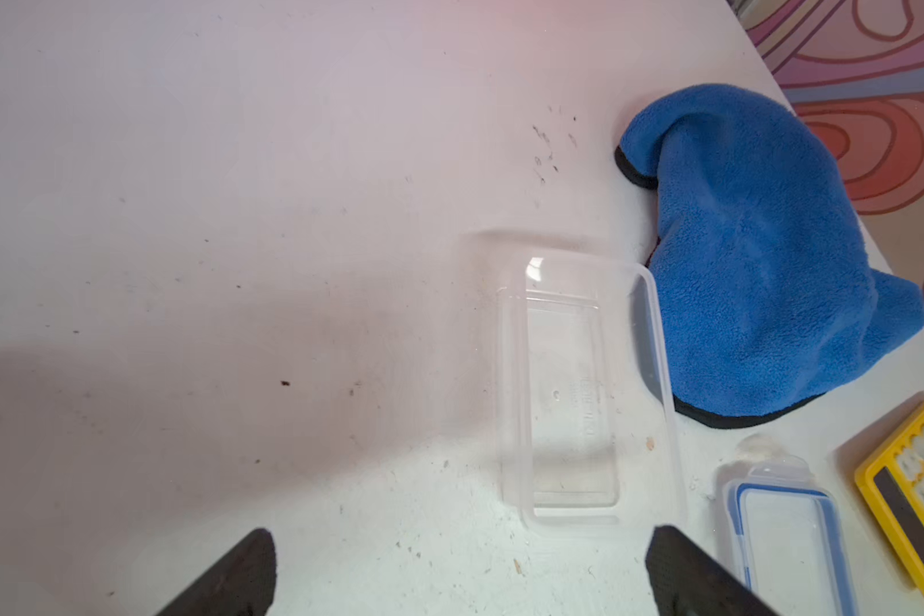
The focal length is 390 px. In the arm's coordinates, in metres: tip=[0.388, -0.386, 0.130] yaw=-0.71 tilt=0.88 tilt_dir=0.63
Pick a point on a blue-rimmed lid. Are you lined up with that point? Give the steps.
Blue-rimmed lid: pixel (790, 568)
Going straight down, the gripper lands at: (402, 525)
Gap right in the picture ≈ 0.241 m
Gap up in the picture ≈ -0.027 m
Picture right, in the arm's axes = (cos(yaw), sin(yaw)) = (cos(-0.71), sin(-0.71)) = (0.758, -0.652)
Picture up, in the arm's axes = (-sin(yaw), cos(yaw)) = (0.652, 0.758)
Move = gap right × picture right + gap up × picture up = 0.241 × (0.758, -0.652) + (-0.027) × (0.652, 0.758) = (0.165, -0.178) m
Goal = tip + move = (0.388, -0.386) + (0.165, -0.178) = (0.553, -0.564) m
Length of the move = √(0.165² + (-0.178)²) = 0.243 m
Lined up (within 0.02 m)? 0.243 ≥ 0.02, so no
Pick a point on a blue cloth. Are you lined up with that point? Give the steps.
Blue cloth: pixel (755, 263)
Going straight down, the gripper lands at: (402, 525)
Gap right in the picture ≈ 0.226 m
Gap up in the picture ≈ 0.151 m
Picture right, in the arm's axes = (cos(yaw), sin(yaw)) = (cos(-0.71), sin(-0.71)) = (0.758, -0.652)
Picture up, in the arm's axes = (-sin(yaw), cos(yaw)) = (0.652, 0.758)
Move = gap right × picture right + gap up × picture up = 0.226 × (0.758, -0.652) + 0.151 × (0.652, 0.758) = (0.270, -0.033) m
Goal = tip + move = (0.388, -0.386) + (0.270, -0.033) = (0.658, -0.419) m
Length of the move = √(0.270² + (-0.033)²) = 0.272 m
Lined up (within 0.02 m)? 0.272 ≥ 0.02, so no
